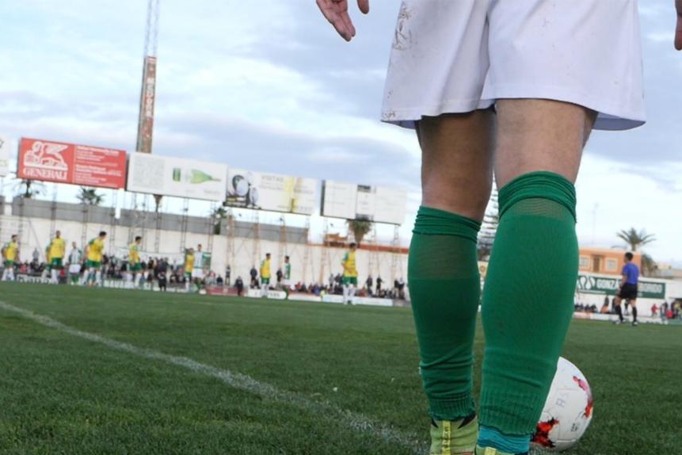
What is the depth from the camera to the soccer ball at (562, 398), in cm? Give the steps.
Edge pixels: (572, 362), (543, 449)
Real size across the view ≈ 26.2 cm
Size in the image = √((572 − 543)² + (449 − 362)²) = 92 px
Focal length ≈ 810 px
Distance = focal length × real size / size in the image = 810 × 26.2 / 92 = 230.7 cm
